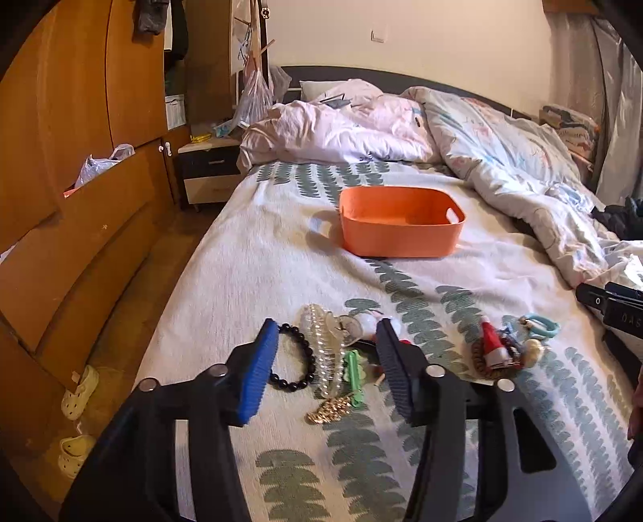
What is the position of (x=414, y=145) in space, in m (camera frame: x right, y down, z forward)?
(0.332, -0.419, 0.780)

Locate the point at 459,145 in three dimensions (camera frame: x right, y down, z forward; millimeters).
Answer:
(494, -418, 728)

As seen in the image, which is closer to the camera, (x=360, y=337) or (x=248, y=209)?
(x=360, y=337)

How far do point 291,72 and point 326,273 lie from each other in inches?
56.76

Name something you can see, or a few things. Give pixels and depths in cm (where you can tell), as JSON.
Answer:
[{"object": "black bead bracelet", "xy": [299, 357]}, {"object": "wooden wardrobe", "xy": [80, 161]}, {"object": "orange basket", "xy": [398, 225]}, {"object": "green clip", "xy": [355, 374], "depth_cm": 21.9}, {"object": "teal bracelet", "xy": [541, 325]}, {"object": "nightstand", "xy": [209, 169], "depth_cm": 124.2}]

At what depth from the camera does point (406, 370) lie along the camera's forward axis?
3.05 inches

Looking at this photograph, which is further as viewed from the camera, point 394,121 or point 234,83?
point 234,83

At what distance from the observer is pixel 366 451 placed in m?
0.163

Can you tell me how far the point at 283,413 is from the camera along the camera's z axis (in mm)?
186

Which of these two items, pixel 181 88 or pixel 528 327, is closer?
pixel 528 327

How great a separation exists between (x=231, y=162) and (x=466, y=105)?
1.250m

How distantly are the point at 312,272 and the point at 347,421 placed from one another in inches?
7.95

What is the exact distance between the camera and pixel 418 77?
3.951ft

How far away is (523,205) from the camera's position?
436 millimetres

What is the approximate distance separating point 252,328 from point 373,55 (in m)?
1.675

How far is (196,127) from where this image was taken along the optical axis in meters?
1.360

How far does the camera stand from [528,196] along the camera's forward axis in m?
0.439

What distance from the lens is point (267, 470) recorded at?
0.142 meters
